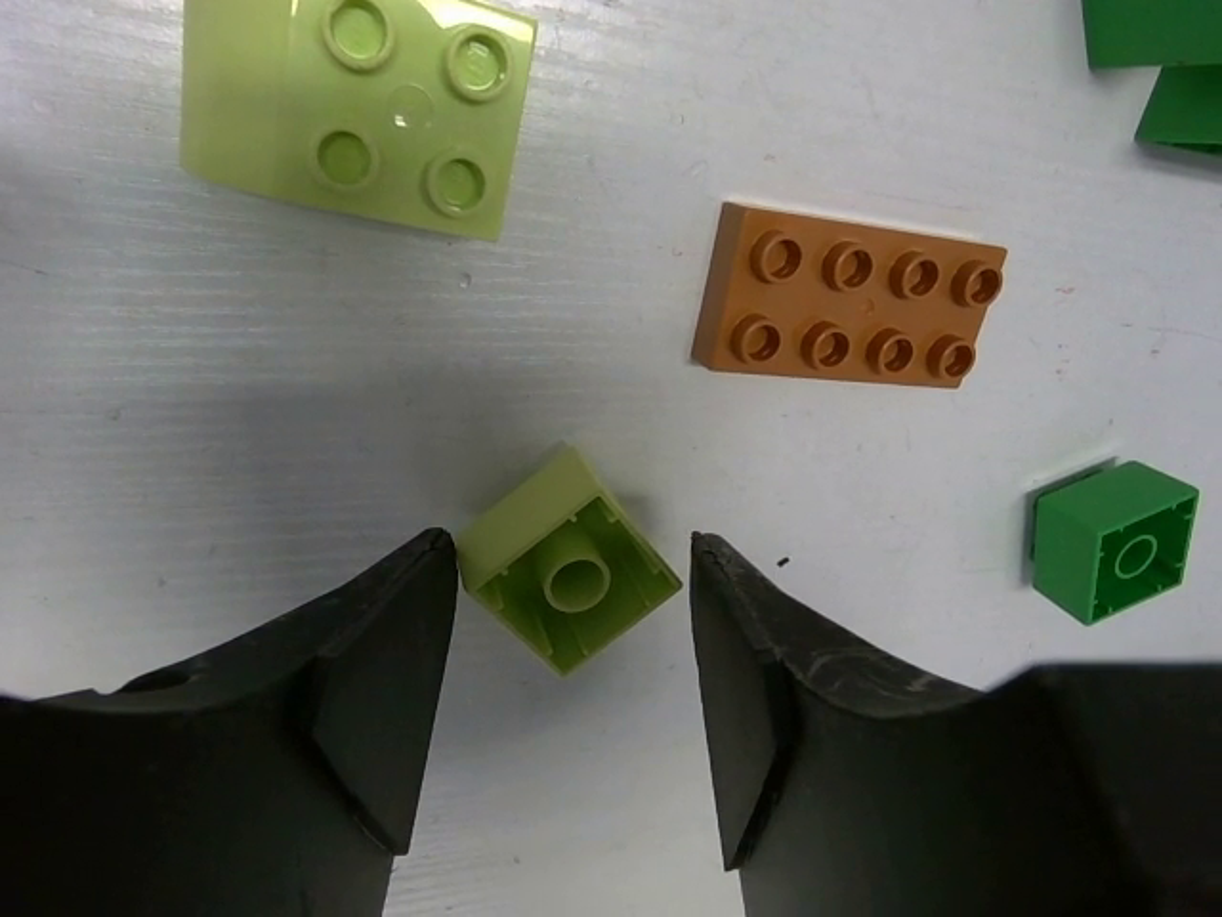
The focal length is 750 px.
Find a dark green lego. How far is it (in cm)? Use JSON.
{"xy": [1117, 541], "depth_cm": 19.3}
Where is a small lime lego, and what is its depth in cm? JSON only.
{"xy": [569, 587], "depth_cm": 14.8}
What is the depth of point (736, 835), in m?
0.10
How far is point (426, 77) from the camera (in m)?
0.10
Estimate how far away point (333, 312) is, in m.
0.13
